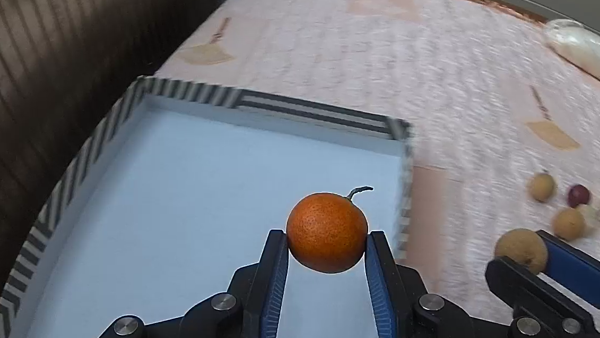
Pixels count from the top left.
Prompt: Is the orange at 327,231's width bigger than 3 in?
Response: nope

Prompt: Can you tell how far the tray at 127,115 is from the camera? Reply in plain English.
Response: Roughly 9 in.

